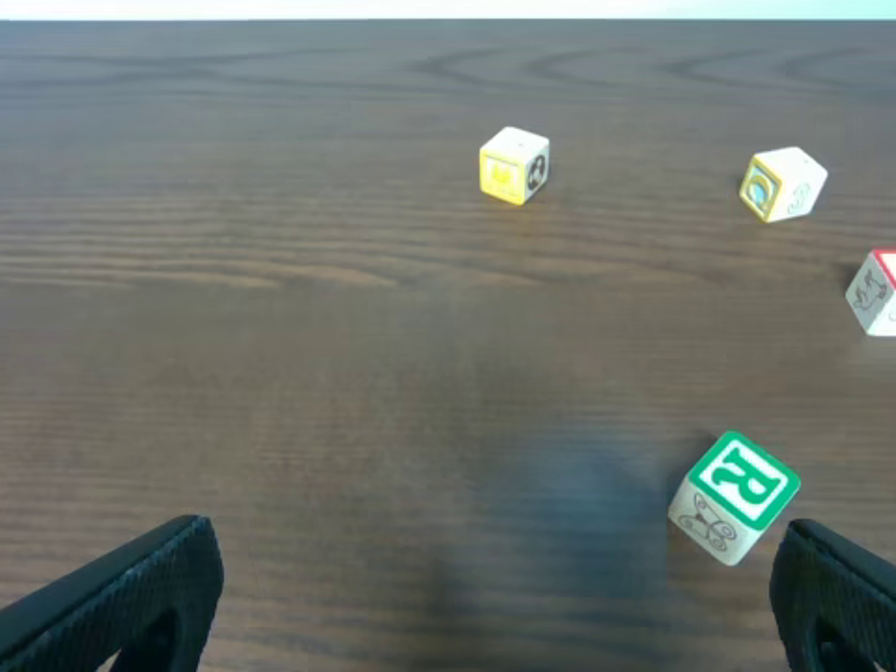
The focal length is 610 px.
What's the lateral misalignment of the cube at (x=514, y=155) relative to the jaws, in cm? 1.2 centimeters to the right.
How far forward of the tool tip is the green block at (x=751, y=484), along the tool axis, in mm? 93 millimeters.
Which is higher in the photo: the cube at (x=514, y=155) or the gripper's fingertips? The cube at (x=514, y=155).
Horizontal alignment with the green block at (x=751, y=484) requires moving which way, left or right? Right.
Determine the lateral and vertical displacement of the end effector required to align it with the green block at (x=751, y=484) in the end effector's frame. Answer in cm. 8.9 centimeters to the right; 6.4 centimeters down.
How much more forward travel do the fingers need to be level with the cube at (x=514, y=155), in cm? 28.1 centimeters.
